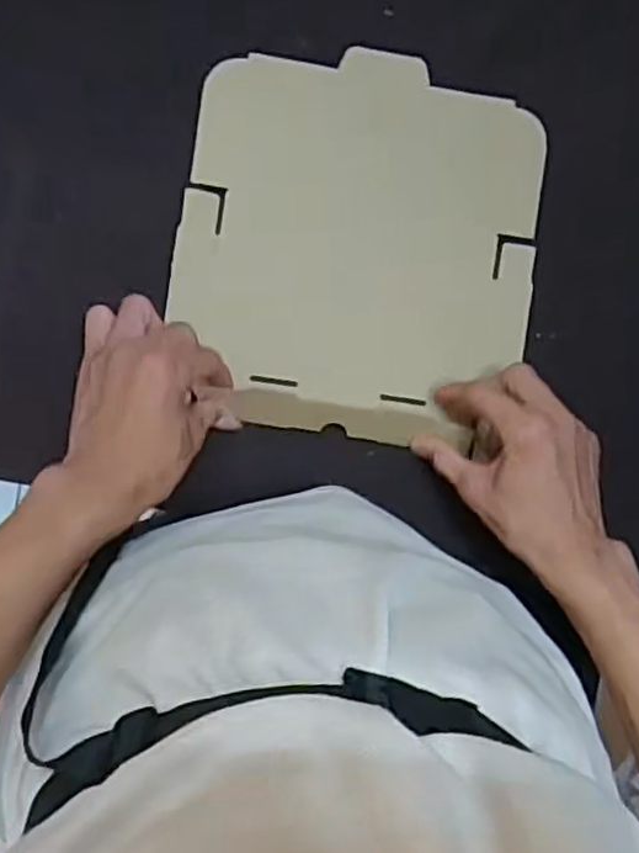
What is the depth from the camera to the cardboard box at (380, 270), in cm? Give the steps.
Edge pixels: (357, 46), (357, 437)
Real span across the line of sight: about 28.3 cm
Span in pixels = 437 - 46 = 391 px
Focal length: about 790 px
Depth = focal length * real span / span in pixels = 790 * 28.3 / 391 = 57.2 cm
